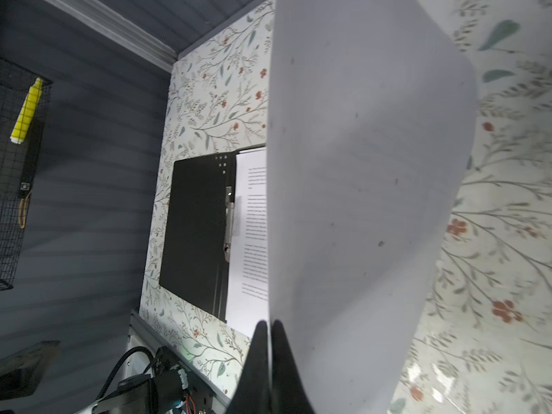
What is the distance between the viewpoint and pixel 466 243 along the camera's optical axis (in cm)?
23.2

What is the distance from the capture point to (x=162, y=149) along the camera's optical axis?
0.673 metres

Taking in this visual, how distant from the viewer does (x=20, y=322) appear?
0.515m

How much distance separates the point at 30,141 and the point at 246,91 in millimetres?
396

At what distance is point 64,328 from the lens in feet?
1.891

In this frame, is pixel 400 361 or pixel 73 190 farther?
pixel 73 190

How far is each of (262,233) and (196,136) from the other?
31.9 centimetres

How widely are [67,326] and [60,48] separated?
0.637 meters

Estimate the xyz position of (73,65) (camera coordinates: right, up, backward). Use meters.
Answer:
(-0.498, 0.326, -0.551)

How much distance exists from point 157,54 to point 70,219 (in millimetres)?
504

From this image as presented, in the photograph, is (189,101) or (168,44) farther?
(168,44)

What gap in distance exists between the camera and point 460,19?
0.828 feet

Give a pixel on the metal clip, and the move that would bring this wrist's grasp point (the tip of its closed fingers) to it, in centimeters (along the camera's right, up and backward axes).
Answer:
(228, 222), offset (-8.8, 2.2, -34.5)

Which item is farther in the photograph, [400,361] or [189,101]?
[189,101]

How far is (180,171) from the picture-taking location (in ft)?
1.936

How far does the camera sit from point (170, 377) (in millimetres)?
465

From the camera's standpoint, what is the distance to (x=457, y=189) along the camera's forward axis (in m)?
0.239

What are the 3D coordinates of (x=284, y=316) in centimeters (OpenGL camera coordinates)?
(0.4, -4.5, -10.3)
